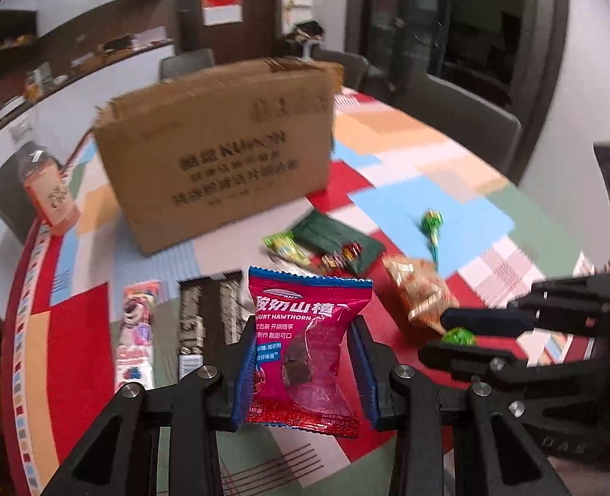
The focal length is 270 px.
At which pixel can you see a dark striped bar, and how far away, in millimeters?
(205,320), 192 millimeters

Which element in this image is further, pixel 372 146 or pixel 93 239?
pixel 372 146

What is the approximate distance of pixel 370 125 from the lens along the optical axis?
502 mm

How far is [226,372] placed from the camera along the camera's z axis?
3.21 inches

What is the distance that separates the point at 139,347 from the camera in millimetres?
173

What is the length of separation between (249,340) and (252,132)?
0.616 feet

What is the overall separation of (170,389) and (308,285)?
0.072 meters

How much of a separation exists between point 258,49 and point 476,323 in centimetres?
274.4

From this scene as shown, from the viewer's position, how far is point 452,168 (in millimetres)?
400

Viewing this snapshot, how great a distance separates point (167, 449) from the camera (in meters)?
0.130

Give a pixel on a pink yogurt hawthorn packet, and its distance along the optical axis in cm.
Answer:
[303, 345], 11.2 cm

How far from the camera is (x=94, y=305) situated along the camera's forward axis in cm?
20.7

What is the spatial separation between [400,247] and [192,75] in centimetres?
32.6

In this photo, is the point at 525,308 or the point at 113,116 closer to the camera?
the point at 525,308

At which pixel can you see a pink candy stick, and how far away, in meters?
[136, 332], 0.181 meters

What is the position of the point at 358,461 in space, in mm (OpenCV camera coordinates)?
(36, 144, 133)

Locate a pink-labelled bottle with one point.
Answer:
(50, 190)

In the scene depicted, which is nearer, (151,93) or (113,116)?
(113,116)

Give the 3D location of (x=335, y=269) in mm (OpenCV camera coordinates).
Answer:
(27, 19, 232)

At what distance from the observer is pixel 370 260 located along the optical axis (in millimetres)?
247

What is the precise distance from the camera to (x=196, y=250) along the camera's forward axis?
26.0 centimetres
